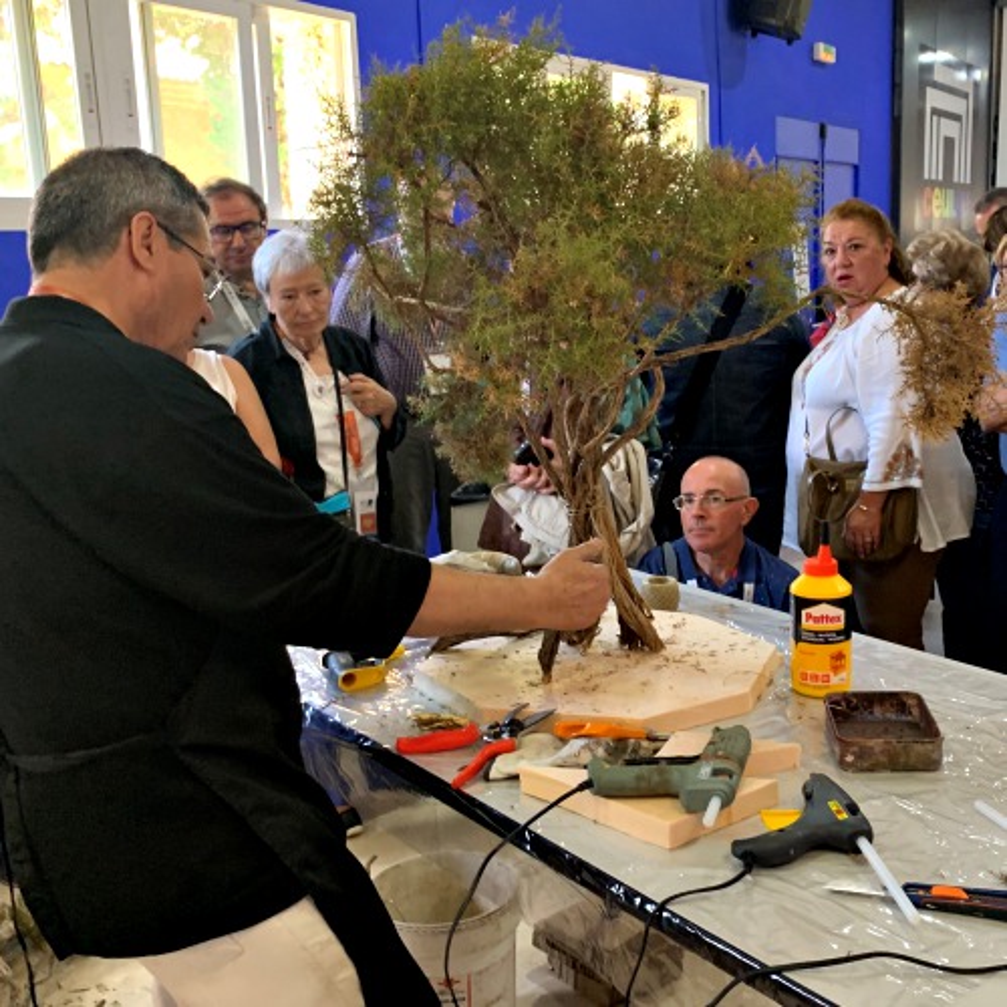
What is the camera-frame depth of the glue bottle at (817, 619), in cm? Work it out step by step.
Opposite edges: (822, 541), (820, 698)
Physical size across the view ≈ 21.2 cm
Apparent size = √((822 − 820)² + (698 − 541)²) = 157 px
Focal length ≈ 1040 px
Distance from the camera = focal length × physical size / apparent size = 1040 × 21.2 / 157 = 140.4 cm
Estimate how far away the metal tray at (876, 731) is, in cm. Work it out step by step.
Opposite edges: (827, 733), (941, 733)
Physical size across the view ≈ 13.6 cm
Apparent size = 941 − 827 = 114 px
Distance from the camera = focal length × physical size / apparent size = 1040 × 13.6 / 114 = 124.1 cm
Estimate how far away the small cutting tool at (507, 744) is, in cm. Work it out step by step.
Opposite edges: (453, 787), (551, 709)
Physical size across the view ≈ 15.9 cm
Apparent size = √((551 − 453)² + (787 − 709)²) = 125 px
Distance from the camera = focal length × physical size / apparent size = 1040 × 15.9 / 125 = 132.3 cm
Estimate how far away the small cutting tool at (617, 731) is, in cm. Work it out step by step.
Opposite edges: (553, 734), (667, 735)
Physical size across the view ≈ 14.2 cm
Apparent size = √((667 − 553)² + (735 − 734)²) = 114 px
Distance from the camera = focal length × physical size / apparent size = 1040 × 14.2 / 114 = 129.5 cm
